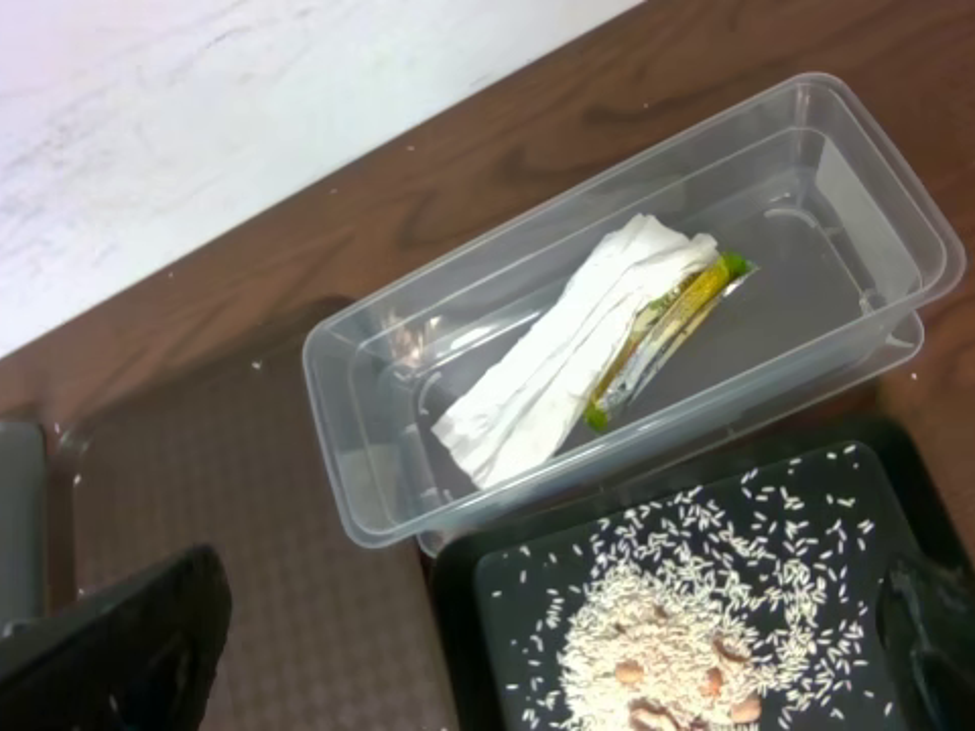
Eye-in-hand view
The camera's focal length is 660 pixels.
distance from fingertips to the napkin at 551,366: 31.7 cm
L/R of the black tray at 512,591 w.r.t. gripper: Left
jaw tips to the black tray at 512,591 forward along the approach axis: 23.4 cm
